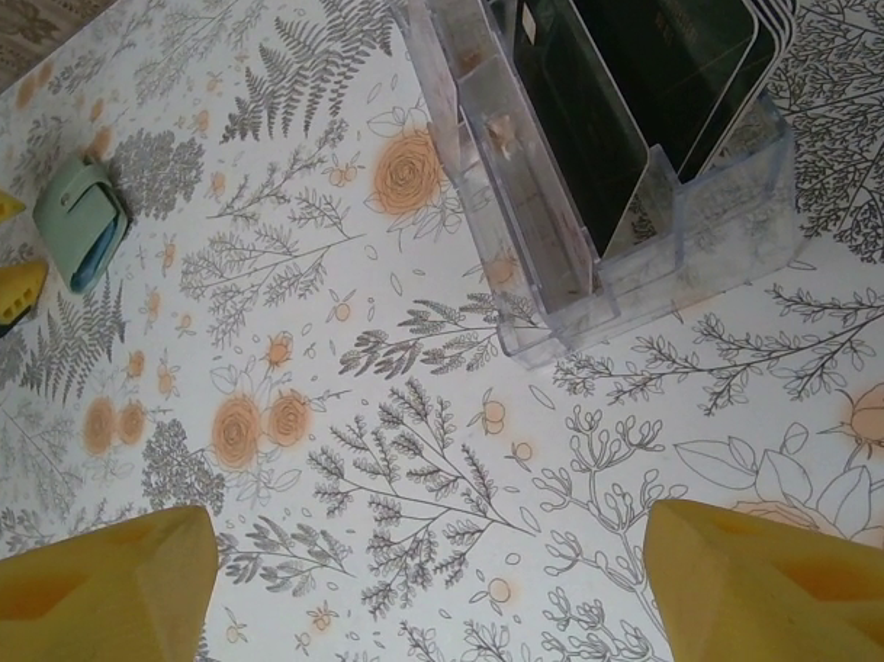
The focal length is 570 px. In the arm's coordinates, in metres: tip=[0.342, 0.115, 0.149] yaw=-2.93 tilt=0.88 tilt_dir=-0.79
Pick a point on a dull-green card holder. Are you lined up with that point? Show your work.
Dull-green card holder: at (79, 215)
Where the gripper would land if lowered vertically: (636, 492)
Offset right in the image ≈ -0.380 m
Offset up in the image ≈ 0.200 m
Image right, in the arm's axes = (cos(yaw), sin(yaw)) = (cos(-2.93), sin(-2.93)) = (-0.978, -0.210)
Image up, in the arm's axes = (-sin(yaw), cos(yaw)) = (0.210, -0.978)
Move = offset right · image right + offset up · image up = -0.380 · (-0.978, -0.210) + 0.200 · (0.210, -0.978) = (0.414, -0.116) m
Goal = tip + move = (0.342, 0.115) + (0.414, -0.116) = (0.756, -0.001) m
Distance to move = √(0.414² + (-0.116)²) = 0.430 m
Lined up (within 0.02 m)? 0.430 ≥ 0.02, so no
